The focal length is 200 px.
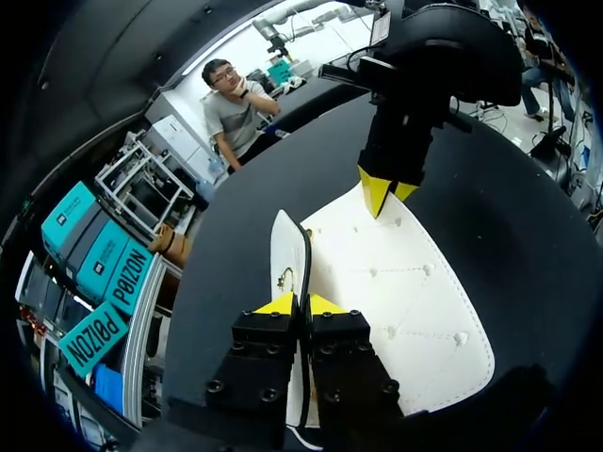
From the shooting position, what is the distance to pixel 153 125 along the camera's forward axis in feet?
9.400

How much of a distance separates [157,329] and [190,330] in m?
0.974

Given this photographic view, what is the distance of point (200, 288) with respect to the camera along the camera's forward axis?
0.338m

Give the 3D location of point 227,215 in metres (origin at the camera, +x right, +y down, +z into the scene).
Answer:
(-0.181, -0.023, 0.470)

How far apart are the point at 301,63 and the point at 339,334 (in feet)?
15.911

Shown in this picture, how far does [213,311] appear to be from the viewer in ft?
0.903

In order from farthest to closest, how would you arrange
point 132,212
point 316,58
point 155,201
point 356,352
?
point 316,58 > point 155,201 > point 132,212 > point 356,352

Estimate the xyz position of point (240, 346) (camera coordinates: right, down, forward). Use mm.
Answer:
(-25, 51, 70)

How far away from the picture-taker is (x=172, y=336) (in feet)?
0.961

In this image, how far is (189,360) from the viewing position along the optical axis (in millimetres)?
230

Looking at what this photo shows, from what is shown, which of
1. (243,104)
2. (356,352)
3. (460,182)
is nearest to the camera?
(356,352)

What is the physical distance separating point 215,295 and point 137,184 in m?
3.425

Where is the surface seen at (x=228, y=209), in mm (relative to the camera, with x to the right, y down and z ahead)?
(-187, -38, 490)

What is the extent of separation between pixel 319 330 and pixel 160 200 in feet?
12.011

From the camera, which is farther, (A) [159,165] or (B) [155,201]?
(A) [159,165]

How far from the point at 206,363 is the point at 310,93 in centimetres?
124.3

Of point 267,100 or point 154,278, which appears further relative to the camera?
point 267,100

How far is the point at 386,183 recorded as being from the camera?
14.5 cm

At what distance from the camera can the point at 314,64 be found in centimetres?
351.4

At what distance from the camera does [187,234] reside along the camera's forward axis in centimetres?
317.4

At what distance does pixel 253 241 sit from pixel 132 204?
3036 mm

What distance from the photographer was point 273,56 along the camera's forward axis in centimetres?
334.5

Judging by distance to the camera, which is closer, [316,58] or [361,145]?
[361,145]
